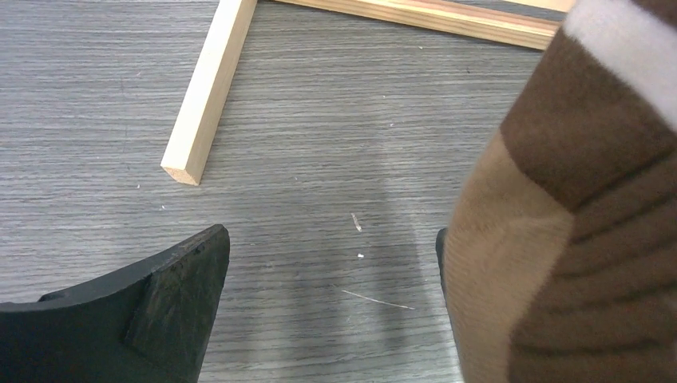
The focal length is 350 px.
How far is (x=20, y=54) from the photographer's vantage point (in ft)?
0.656

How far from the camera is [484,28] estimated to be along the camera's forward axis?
8.65 inches

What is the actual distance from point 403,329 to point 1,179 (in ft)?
0.718

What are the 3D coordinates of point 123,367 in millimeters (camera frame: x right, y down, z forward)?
(-47, 38, 74)

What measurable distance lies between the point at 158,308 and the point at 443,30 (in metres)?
0.227

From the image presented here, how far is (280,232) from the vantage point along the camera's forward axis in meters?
0.178

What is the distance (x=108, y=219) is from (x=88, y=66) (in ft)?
0.317

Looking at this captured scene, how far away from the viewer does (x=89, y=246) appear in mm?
169

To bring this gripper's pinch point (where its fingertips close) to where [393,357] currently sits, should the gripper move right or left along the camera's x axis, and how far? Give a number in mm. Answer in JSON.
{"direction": "right", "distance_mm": 29}

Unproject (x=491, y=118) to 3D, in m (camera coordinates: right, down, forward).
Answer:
(0.094, -0.046, 0.210)

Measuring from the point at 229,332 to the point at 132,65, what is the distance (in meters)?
0.164

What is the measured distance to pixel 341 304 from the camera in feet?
0.555

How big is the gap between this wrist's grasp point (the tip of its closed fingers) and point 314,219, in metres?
0.034

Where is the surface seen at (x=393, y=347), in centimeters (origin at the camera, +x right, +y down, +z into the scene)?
(2.7, 7.4, 16.4)

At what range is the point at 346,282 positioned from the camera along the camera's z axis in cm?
17.3

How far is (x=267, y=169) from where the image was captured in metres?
0.189

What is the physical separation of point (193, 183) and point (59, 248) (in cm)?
7.0

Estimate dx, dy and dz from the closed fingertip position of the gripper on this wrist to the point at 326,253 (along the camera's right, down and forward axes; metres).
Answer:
(-0.004, 0.013, 0.027)

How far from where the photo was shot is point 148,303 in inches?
3.30

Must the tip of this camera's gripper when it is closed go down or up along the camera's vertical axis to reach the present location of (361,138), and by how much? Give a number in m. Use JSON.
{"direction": "up", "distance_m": 0.050}

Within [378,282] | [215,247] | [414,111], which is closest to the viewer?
[215,247]

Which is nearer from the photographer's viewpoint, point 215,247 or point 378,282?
point 215,247

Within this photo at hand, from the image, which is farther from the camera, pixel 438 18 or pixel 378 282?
pixel 438 18

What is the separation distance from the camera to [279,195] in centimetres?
18.5

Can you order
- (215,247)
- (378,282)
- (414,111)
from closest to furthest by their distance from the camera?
(215,247) < (378,282) < (414,111)

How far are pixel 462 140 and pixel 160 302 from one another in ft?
0.579
